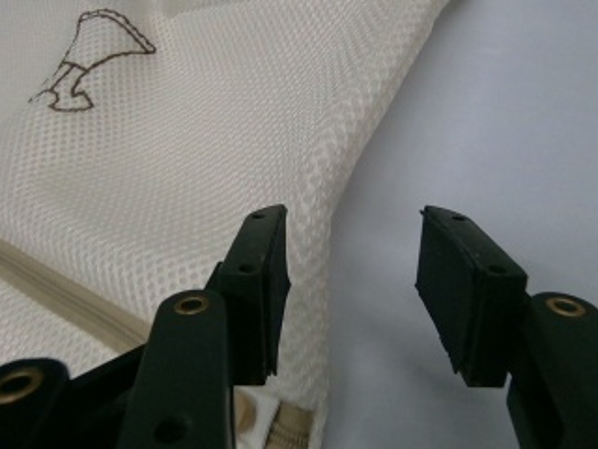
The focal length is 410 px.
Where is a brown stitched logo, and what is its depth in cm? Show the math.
Position in the image: (109, 40)
Opposite edges: (51, 93), (129, 23)
Apparent span = √((129 − 51)² + (93 − 23)²) = 105 px
Physical span ≈ 6.3 cm
Distance = focal length × physical span / apparent span = 410 × 6.3 / 105 = 24.6 cm
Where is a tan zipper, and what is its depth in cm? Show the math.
Position in the image: (109, 322)
Opposite edges: (23, 293), (40, 264)
Apparent span = √((40 − 23)² + (293 − 264)²) = 34 px
Physical span ≈ 1.4 cm
Distance = focal length × physical span / apparent span = 410 × 1.4 / 34 = 16.9 cm
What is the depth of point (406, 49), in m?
0.168
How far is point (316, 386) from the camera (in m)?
0.102
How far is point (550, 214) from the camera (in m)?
0.138
